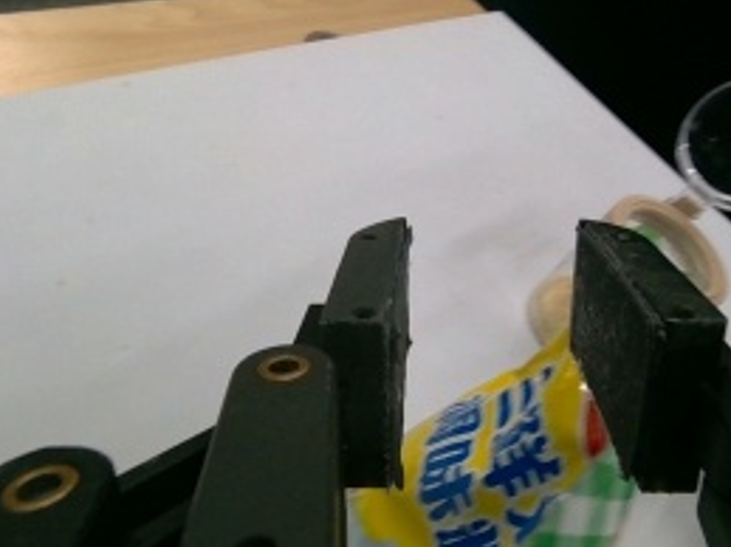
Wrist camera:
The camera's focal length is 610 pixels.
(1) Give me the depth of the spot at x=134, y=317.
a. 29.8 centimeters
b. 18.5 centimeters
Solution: a
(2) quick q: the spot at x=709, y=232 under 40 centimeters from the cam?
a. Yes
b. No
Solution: b
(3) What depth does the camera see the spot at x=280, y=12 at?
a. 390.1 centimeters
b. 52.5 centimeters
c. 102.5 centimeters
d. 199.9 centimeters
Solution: b
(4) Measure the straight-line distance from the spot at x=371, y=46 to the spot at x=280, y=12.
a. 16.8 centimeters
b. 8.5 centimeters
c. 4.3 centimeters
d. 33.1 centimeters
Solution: b
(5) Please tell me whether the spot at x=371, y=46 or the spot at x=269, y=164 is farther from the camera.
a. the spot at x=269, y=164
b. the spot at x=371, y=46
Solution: b
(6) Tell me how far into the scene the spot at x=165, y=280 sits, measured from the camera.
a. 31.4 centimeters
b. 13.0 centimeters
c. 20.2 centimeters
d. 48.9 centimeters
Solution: a
